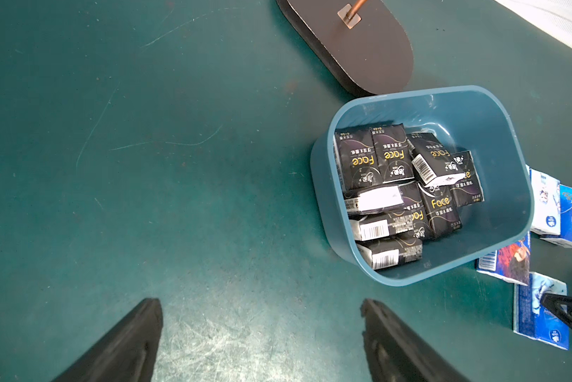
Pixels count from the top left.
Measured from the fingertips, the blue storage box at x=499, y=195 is 34 cm away.
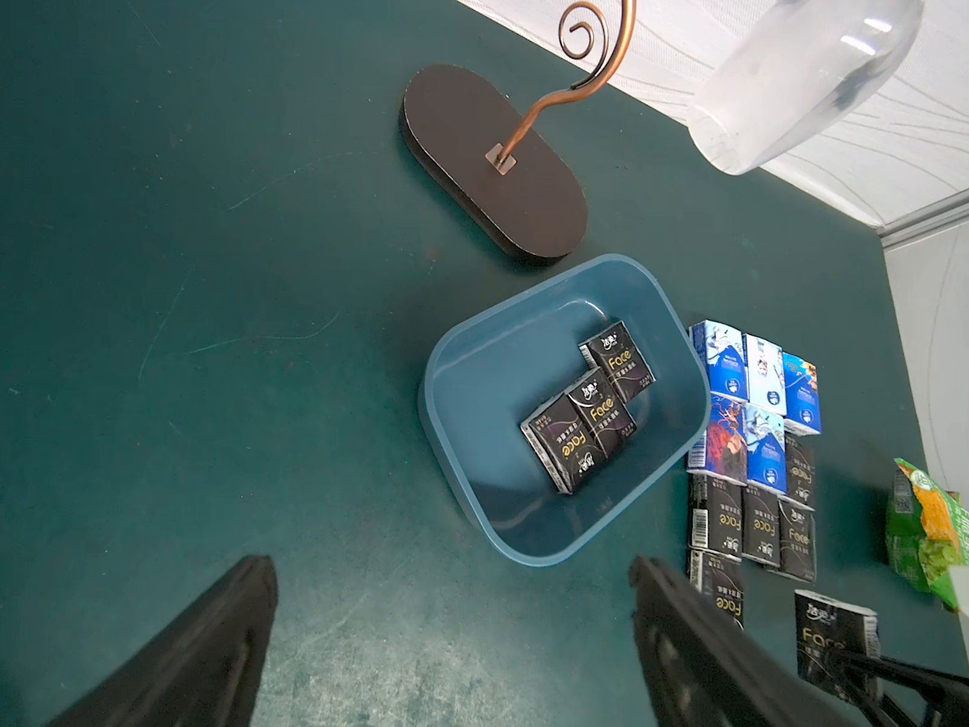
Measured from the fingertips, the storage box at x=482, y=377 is 26 cm away.
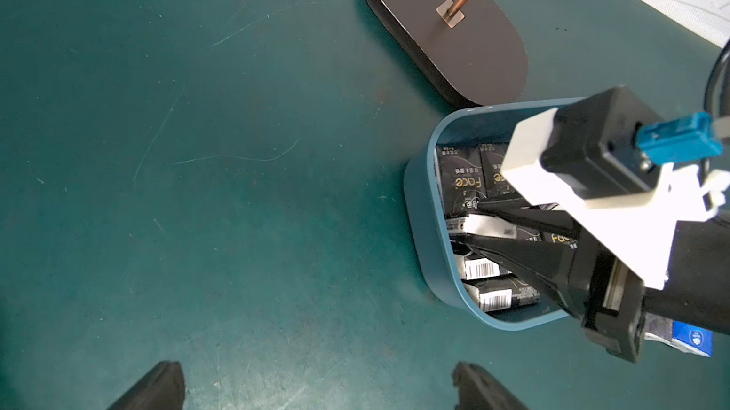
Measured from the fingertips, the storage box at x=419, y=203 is 19 cm away.
